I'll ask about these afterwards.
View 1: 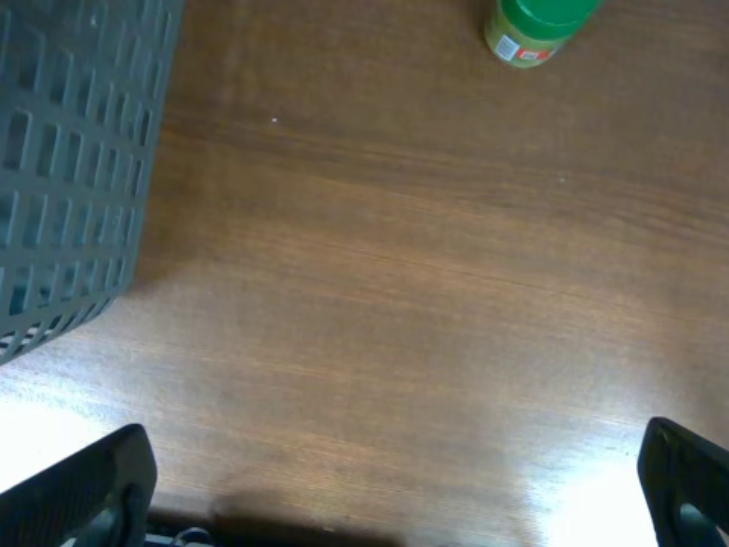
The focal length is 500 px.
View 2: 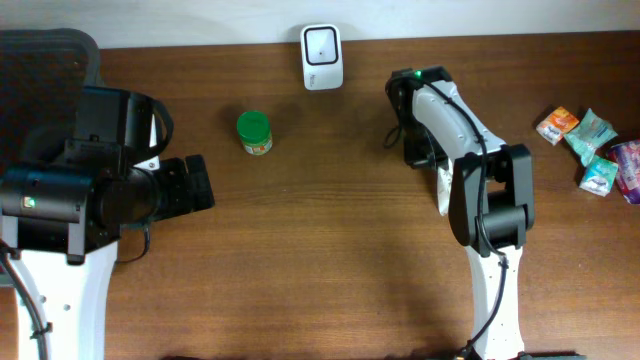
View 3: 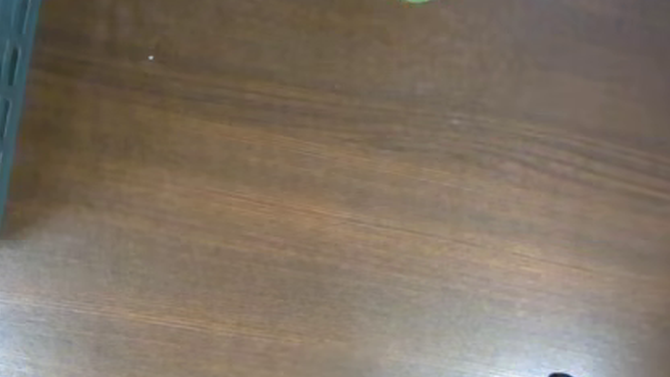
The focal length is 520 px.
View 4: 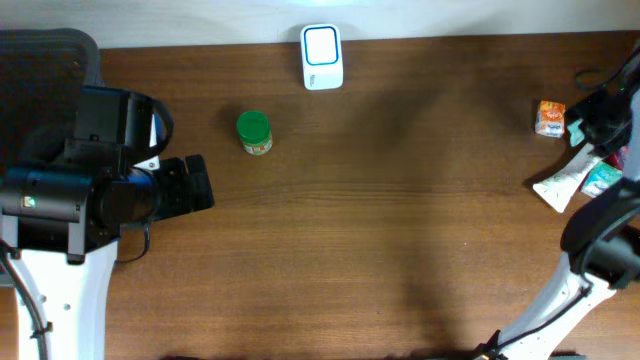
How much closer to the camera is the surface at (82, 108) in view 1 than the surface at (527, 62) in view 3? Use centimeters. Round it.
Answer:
16 cm
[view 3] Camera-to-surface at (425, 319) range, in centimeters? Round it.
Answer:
about 43 cm
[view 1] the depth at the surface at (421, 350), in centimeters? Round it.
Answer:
about 42 cm
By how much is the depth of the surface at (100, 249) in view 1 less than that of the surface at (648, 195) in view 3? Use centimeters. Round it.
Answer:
11 cm
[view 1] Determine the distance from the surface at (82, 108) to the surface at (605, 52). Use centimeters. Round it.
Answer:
about 40 cm
